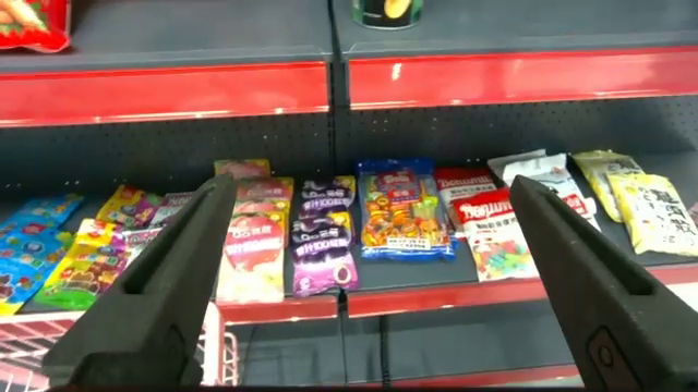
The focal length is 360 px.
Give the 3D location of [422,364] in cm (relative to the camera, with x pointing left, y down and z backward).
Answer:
(-18.5, 40.7, -90.2)

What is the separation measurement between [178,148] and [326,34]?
49.5 cm

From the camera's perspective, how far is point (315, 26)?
0.315 meters

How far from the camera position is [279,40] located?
11.57 inches

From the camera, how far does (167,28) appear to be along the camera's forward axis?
1.033 feet

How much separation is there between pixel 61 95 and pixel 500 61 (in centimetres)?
34.5

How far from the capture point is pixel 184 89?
0.904 ft

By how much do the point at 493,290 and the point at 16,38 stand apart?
67.1cm

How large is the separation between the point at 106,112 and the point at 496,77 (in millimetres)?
314

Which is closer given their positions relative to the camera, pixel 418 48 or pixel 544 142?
pixel 418 48

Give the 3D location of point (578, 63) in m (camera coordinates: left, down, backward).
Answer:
(-0.184, -0.114, -0.283)

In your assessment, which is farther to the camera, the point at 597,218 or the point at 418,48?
the point at 597,218

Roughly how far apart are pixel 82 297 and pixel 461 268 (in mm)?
635

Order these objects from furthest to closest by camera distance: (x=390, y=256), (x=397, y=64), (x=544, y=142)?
(x=544, y=142) → (x=390, y=256) → (x=397, y=64)

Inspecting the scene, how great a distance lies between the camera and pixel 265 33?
0.305 m

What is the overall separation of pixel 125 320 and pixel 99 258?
0.680m

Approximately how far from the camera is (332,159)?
0.748m

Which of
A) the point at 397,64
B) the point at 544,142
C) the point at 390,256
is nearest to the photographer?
the point at 397,64

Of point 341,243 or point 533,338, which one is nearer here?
point 341,243

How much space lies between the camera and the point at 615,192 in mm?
721

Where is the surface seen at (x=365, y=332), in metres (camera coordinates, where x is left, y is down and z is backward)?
(-0.042, 0.339, -0.938)

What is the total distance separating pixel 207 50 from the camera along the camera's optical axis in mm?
279

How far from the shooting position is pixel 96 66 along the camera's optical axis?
0.269 metres
